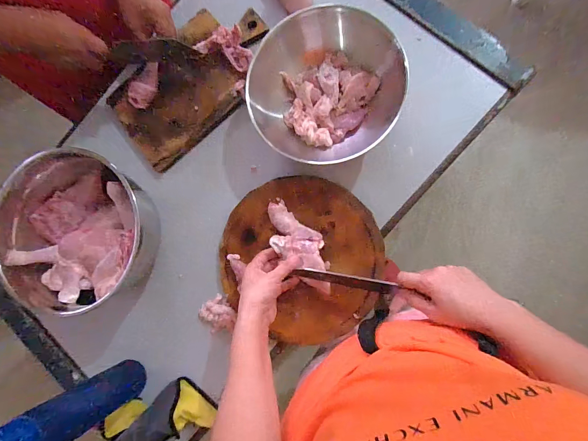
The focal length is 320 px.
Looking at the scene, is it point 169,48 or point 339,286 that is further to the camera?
point 169,48

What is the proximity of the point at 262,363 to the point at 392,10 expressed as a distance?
0.61m

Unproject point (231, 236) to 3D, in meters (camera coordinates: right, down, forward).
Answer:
(-0.111, 0.028, 0.572)

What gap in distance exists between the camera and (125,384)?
1.879ft

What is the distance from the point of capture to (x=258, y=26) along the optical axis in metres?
0.59

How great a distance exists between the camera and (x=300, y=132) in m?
0.55

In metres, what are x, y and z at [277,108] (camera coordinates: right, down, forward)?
(-0.030, -0.204, 0.591)

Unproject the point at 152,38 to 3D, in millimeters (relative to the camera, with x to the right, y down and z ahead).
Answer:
(-249, -320, 577)

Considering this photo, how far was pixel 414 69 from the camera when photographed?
553 millimetres

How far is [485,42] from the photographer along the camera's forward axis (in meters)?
0.52

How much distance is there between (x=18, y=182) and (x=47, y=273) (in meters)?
0.15

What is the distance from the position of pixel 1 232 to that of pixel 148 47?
1.286ft

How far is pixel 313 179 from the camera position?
55.5 centimetres

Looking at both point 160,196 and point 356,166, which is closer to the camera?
point 356,166

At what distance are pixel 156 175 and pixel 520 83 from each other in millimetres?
652

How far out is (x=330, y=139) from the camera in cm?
55.4

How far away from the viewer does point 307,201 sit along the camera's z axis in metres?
0.56

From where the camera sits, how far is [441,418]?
211mm

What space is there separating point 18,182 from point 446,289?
0.67 metres

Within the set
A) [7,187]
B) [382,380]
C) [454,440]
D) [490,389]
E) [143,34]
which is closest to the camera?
[454,440]

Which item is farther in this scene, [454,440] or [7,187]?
[7,187]

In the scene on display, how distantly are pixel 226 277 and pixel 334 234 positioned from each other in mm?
207

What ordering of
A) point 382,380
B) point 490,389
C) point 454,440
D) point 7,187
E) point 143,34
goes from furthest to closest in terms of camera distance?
point 143,34
point 7,187
point 382,380
point 490,389
point 454,440
